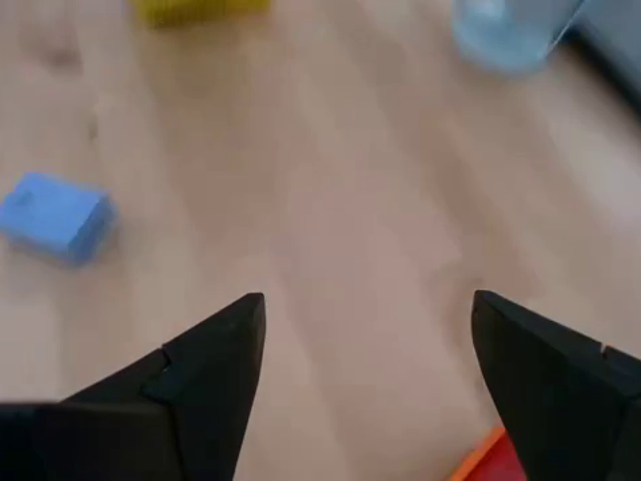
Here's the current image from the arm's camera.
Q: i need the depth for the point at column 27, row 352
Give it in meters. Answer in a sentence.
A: The point at column 27, row 352 has a depth from the camera of 0.265 meters.
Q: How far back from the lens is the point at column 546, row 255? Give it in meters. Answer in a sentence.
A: The point at column 546, row 255 is at a depth of 0.329 meters.
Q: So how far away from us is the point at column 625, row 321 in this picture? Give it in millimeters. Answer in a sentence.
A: Seen from the camera, the point at column 625, row 321 lies at a depth of 309 millimeters.
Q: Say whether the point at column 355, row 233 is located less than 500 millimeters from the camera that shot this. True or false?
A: true
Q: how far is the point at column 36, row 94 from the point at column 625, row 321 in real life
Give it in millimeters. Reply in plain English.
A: Straight-line distance, the point at column 625, row 321 to the point at column 36, row 94: 491 millimeters.
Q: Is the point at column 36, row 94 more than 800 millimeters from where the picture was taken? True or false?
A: false
